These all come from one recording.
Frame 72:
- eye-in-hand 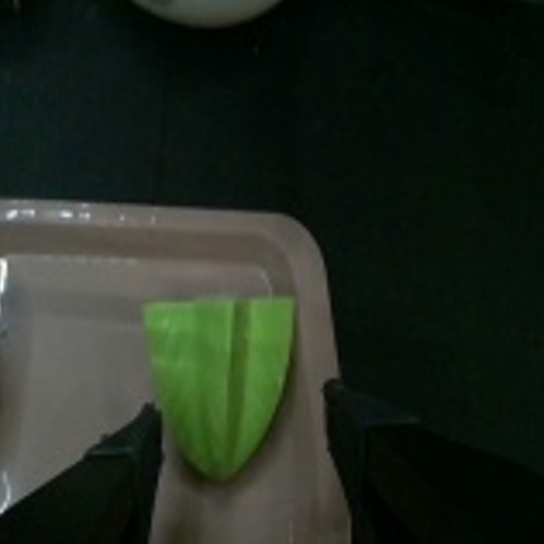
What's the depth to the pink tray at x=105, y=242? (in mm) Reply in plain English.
The distance from the camera to the pink tray at x=105, y=242 is 182 mm.
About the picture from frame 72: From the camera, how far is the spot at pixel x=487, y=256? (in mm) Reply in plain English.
From where the picture was taken, the spot at pixel x=487, y=256 is about 215 mm away.
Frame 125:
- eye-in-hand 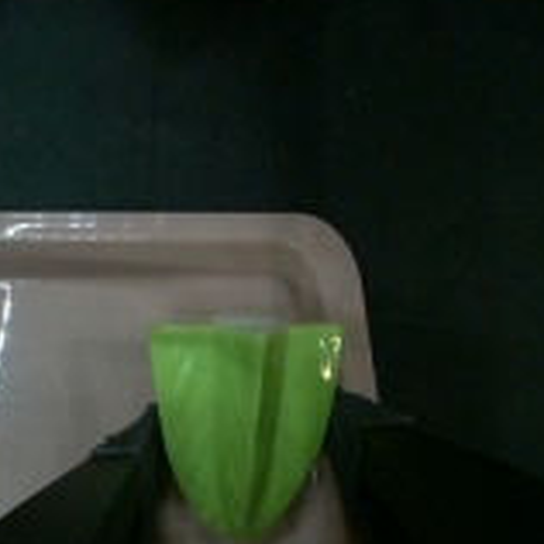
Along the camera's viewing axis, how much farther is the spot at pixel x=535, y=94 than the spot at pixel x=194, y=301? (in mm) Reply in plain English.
The depth of the spot at pixel x=535, y=94 exceeds that of the spot at pixel x=194, y=301 by 33 mm.
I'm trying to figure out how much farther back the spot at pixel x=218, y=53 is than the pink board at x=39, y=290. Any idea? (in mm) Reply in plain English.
Behind the pink board at x=39, y=290, at a greater camera distance, sits the spot at pixel x=218, y=53, by 22 mm.
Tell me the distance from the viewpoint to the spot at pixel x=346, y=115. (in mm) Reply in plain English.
The scene depth at the spot at pixel x=346, y=115 is 168 mm.
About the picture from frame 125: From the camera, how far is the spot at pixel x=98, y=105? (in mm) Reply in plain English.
Looking through the camera, the spot at pixel x=98, y=105 is about 154 mm away.
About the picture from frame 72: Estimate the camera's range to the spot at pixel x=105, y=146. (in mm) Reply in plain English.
The scene depth at the spot at pixel x=105, y=146 is 193 mm.
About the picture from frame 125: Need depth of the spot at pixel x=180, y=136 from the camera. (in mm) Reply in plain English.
The spot at pixel x=180, y=136 lies at roughly 157 mm from the camera.
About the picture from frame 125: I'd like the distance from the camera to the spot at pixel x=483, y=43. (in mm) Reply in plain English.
Along the camera's viewing axis, the spot at pixel x=483, y=43 is 180 mm out.
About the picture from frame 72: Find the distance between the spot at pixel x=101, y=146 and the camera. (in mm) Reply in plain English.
The camera is separated from the spot at pixel x=101, y=146 by 193 mm.
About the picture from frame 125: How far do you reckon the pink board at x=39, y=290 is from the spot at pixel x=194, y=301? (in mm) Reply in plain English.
The estimated distance from the spot at pixel x=194, y=301 to the pink board at x=39, y=290 is 42 mm.
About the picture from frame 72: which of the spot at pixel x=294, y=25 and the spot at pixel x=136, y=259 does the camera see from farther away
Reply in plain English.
Comparing the spot at pixel x=136, y=259 and the spot at pixel x=294, y=25, the more distant object is the spot at pixel x=294, y=25.
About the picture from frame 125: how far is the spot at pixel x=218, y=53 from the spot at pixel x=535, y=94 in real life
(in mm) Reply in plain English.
The actual distance between the spot at pixel x=535, y=94 and the spot at pixel x=218, y=53 is close to 101 mm.
